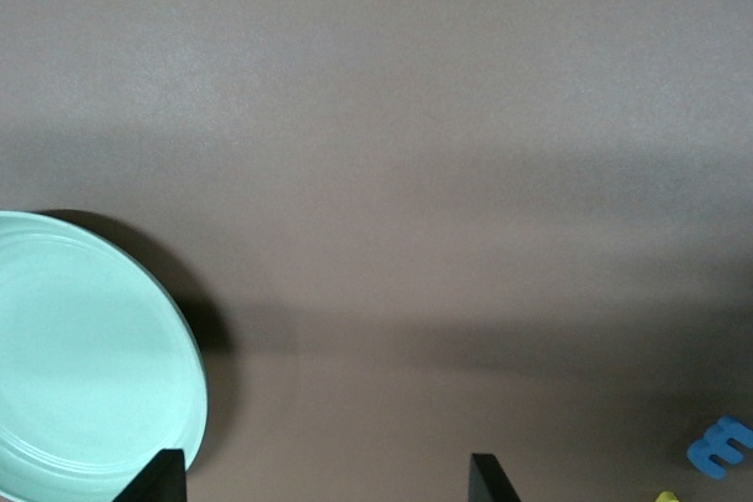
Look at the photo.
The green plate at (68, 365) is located 22.6 cm from the end effector's fingertips.
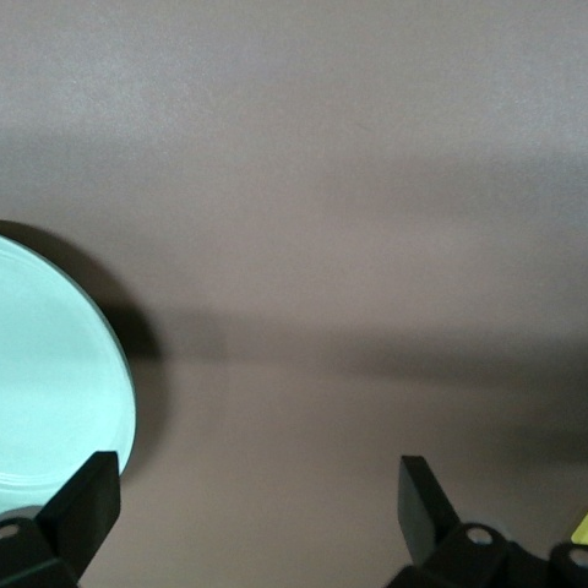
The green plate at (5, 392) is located 22.0 cm from the end effector's fingertips.
